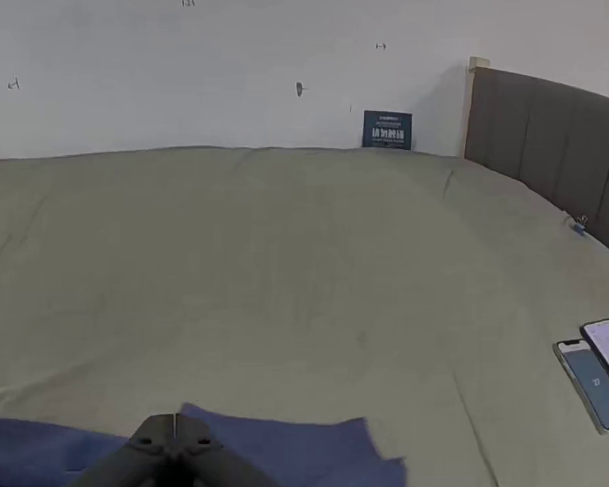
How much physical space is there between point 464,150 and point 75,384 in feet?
4.28

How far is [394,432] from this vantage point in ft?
1.05

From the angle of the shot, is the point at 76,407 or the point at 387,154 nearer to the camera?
the point at 76,407

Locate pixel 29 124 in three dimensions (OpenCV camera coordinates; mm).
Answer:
(-915, -435, 1017)

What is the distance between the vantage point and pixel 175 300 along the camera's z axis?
0.44 m

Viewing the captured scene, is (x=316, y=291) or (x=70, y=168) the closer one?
(x=316, y=291)

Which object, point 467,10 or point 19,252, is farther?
point 467,10

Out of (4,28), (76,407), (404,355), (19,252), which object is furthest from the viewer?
(4,28)

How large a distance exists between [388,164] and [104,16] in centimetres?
96.2

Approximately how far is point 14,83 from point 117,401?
4.074 ft

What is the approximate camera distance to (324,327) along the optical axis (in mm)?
431

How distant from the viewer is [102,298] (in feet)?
1.37

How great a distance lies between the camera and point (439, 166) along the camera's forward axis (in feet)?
3.51

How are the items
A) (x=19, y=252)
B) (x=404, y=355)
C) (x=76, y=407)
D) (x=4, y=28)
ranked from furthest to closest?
1. (x=4, y=28)
2. (x=19, y=252)
3. (x=404, y=355)
4. (x=76, y=407)

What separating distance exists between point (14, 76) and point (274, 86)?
0.89 meters

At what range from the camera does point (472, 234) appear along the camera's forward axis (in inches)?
26.47

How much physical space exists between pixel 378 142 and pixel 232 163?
22.30 inches

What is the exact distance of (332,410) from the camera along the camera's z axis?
0.33 m

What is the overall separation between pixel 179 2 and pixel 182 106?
1.108 ft

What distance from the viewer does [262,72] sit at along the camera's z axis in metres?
1.12

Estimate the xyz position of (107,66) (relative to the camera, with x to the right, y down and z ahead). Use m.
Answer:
(-0.586, -0.581, 1.003)

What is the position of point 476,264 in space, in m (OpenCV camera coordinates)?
(0.282, 0.030, 0.588)

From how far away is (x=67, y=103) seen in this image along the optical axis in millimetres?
1021
